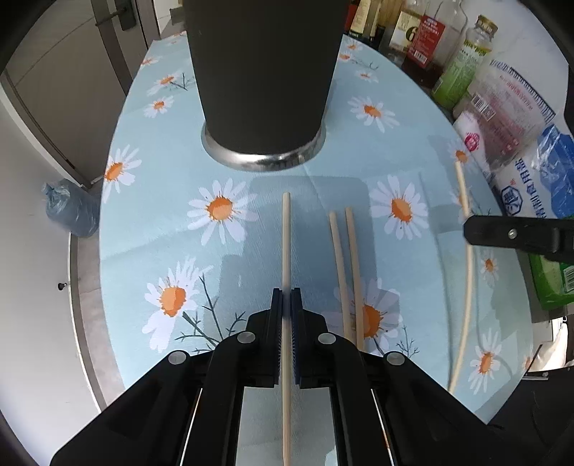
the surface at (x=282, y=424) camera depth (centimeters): 11.2
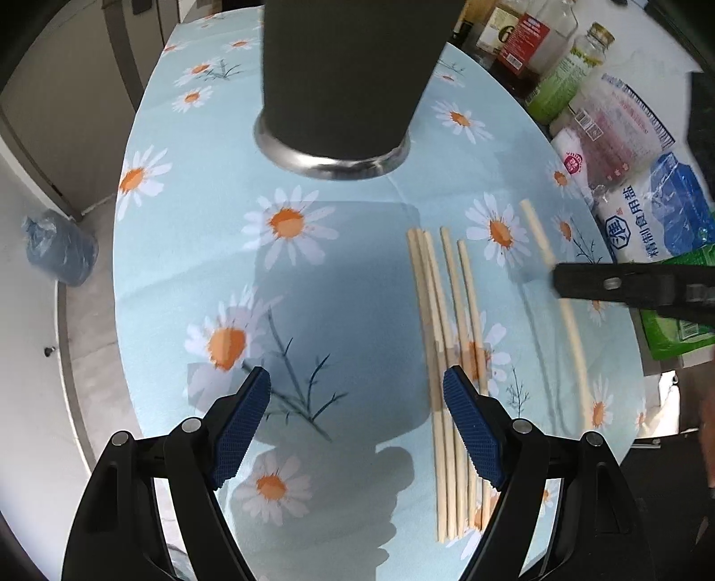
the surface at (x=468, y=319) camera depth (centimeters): 15.7
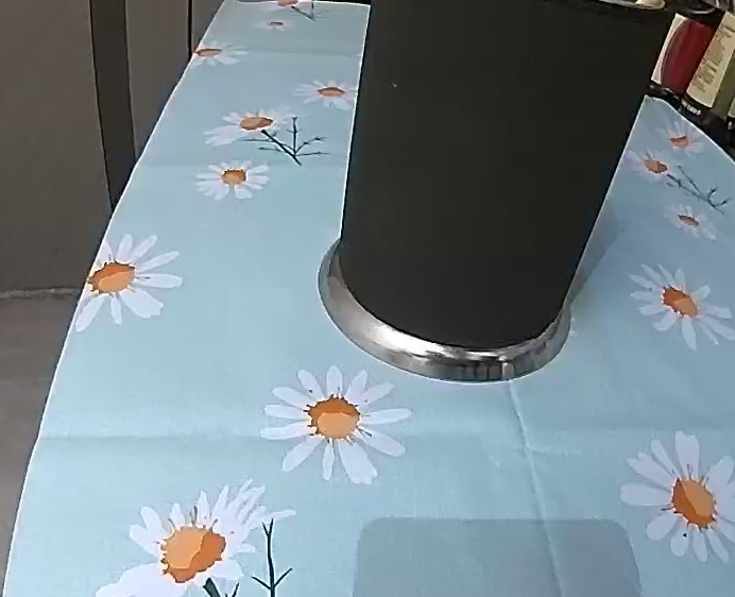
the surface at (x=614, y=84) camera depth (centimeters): 20.2
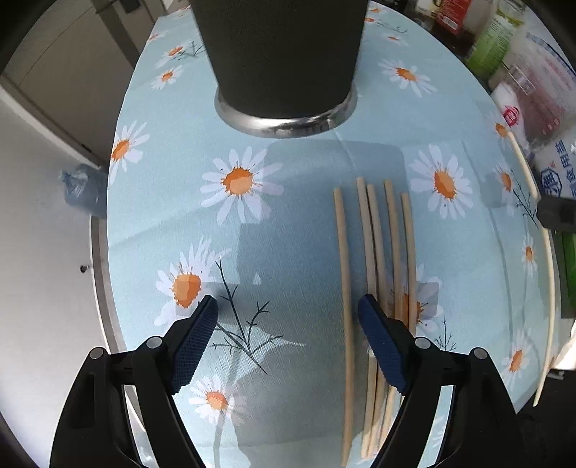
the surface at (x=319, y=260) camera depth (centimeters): 12.7
